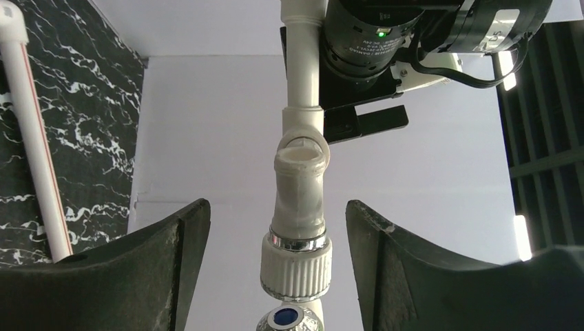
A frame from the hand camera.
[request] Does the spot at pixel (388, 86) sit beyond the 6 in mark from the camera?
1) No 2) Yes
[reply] 2) Yes
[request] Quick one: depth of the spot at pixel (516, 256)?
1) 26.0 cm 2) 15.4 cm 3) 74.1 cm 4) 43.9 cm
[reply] 3) 74.1 cm
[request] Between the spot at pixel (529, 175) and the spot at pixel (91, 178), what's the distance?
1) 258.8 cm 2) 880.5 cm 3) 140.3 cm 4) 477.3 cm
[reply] 1) 258.8 cm
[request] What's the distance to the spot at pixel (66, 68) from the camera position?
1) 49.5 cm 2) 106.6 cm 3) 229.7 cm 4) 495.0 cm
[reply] 1) 49.5 cm
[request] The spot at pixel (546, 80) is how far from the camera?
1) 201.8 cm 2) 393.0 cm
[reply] 1) 201.8 cm
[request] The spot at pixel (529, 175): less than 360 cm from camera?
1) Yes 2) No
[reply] 1) Yes
